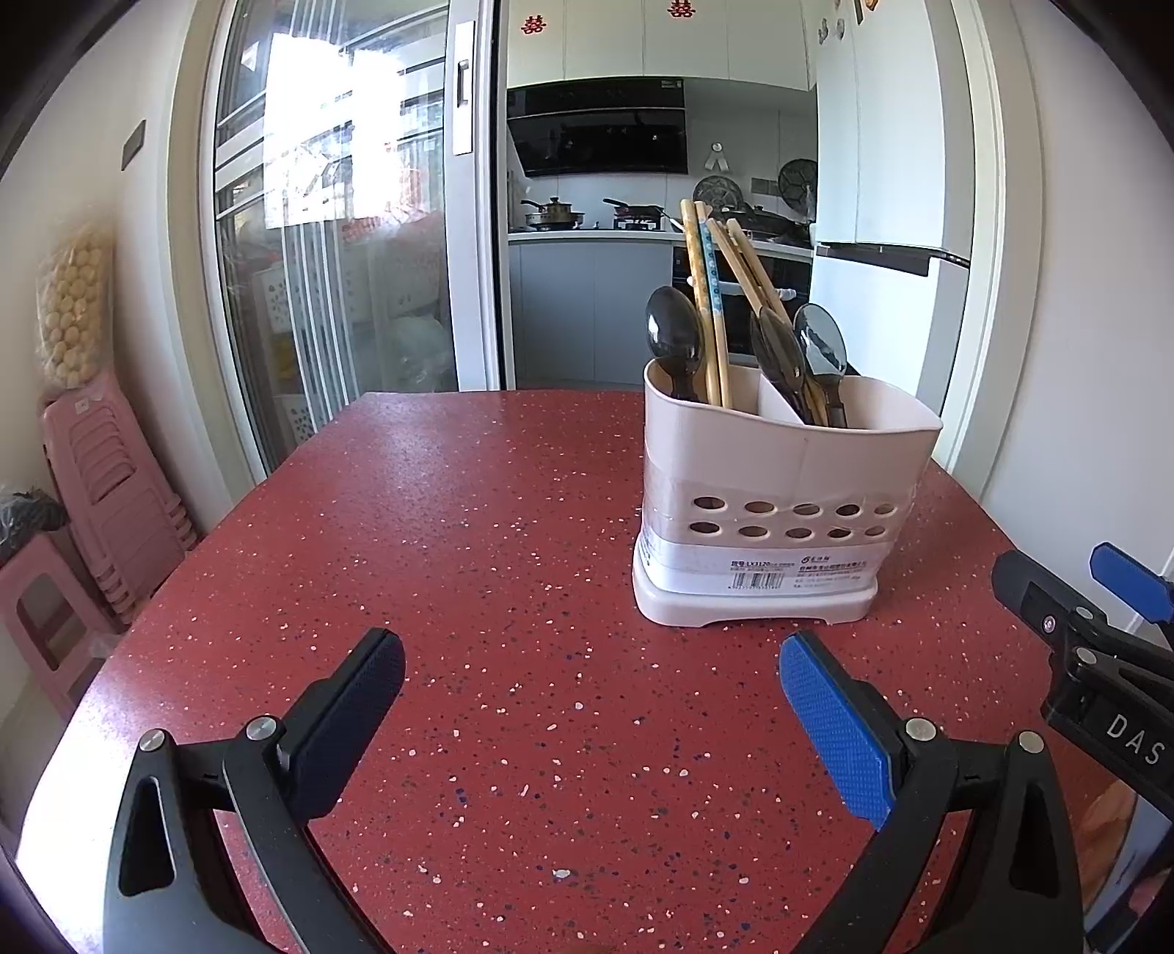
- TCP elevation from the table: 96 millimetres
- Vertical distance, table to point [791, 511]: 82 millimetres
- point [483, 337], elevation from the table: 68 millimetres
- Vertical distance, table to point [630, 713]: 0 millimetres
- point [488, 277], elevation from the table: 152 millimetres
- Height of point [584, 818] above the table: 0 millimetres
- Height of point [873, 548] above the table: 57 millimetres
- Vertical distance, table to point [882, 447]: 121 millimetres
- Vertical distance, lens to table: 196 millimetres
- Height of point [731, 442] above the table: 116 millimetres
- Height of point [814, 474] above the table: 104 millimetres
